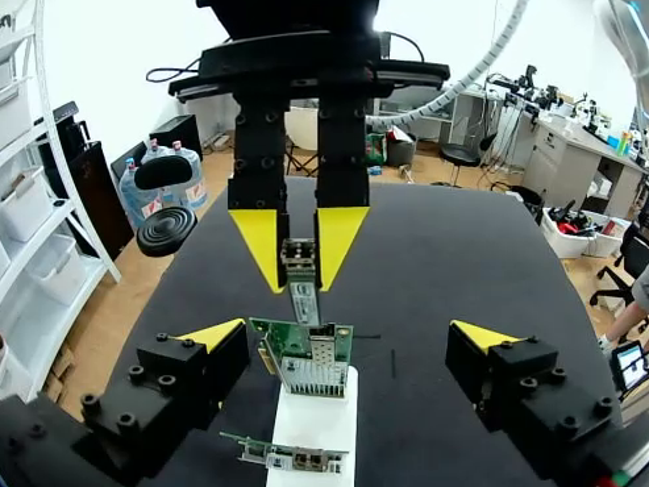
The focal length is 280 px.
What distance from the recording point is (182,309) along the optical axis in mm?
344

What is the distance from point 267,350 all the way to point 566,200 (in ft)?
6.94

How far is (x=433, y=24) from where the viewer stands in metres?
1.89

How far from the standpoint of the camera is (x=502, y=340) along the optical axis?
77mm

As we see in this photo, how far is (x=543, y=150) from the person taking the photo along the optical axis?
4.562 feet

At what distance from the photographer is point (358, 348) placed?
308 mm

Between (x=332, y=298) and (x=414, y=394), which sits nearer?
(x=414, y=394)

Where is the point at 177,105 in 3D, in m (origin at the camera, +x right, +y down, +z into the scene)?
(-1.493, -1.316, 2.215)

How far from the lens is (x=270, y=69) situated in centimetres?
10.1

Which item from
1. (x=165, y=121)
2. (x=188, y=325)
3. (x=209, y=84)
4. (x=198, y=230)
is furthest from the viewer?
(x=165, y=121)

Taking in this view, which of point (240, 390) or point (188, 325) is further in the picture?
point (188, 325)

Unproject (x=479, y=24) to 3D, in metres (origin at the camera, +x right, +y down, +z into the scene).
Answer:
(1.481, -2.123, 1.737)

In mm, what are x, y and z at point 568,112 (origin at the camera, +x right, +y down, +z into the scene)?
(1920, -1008, 1363)

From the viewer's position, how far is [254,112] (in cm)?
11.2

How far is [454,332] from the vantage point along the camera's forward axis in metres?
0.10

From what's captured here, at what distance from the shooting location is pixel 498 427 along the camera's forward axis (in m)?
0.06

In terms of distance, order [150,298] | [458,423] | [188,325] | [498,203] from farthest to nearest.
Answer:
[498,203]
[150,298]
[188,325]
[458,423]

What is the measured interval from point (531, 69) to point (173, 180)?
2.51 meters

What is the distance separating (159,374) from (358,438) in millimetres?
241

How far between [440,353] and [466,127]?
2715mm

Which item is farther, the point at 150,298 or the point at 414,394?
the point at 150,298

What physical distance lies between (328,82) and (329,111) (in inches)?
0.52

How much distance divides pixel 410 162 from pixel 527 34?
1.97 meters
